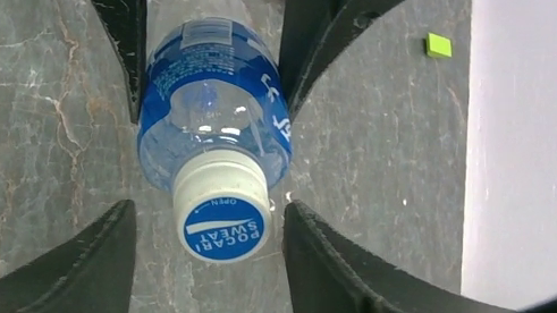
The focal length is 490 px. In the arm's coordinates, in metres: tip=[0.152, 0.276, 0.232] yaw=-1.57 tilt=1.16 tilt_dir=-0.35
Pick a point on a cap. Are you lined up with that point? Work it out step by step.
Cap: at (221, 200)
Where the gripper would land, going straight down: (209, 208)
Offset right in the picture ≈ -0.001 m
Offset up in the picture ≈ 0.002 m
Picture right, in the arm's axes = (cos(yaw), sin(yaw)) = (cos(-1.57), sin(-1.57)) = (0.001, -1.000)
Picture up, in the arm's axes = (-sin(yaw), cos(yaw)) = (1.000, 0.001)
Move = offset right × picture right + offset up × picture up = -0.001 × (0.001, -1.000) + 0.002 × (1.000, 0.001) = (0.002, 0.001) m
Goal = tip + move = (0.152, 0.276) + (0.002, 0.001) = (0.154, 0.277) m
Distance to move = √(0.002² + 0.001²) = 0.002 m
Lined up (within 0.02 m)? 0.002 < 0.02, so yes
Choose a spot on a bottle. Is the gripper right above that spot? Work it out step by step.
Bottle: at (214, 118)
Where the gripper would land, going straight down: (209, 208)
Offset right in the picture ≈ 0.013 m
Offset up in the picture ≈ 0.032 m
Picture right, in the arm's axes = (cos(yaw), sin(yaw)) = (cos(-1.57), sin(-1.57)) = (0.001, -1.000)
Picture up, in the arm's axes = (-sin(yaw), cos(yaw)) = (1.000, 0.001)
Move = offset right × picture right + offset up × picture up = 0.013 × (0.001, -1.000) + 0.032 × (1.000, 0.001) = (0.032, -0.013) m
Goal = tip + move = (0.152, 0.276) + (0.032, -0.013) = (0.184, 0.263) m
Distance to move = √(0.032² + (-0.013)²) = 0.035 m
Lined up (within 0.02 m)? 0.035 ≥ 0.02, so no
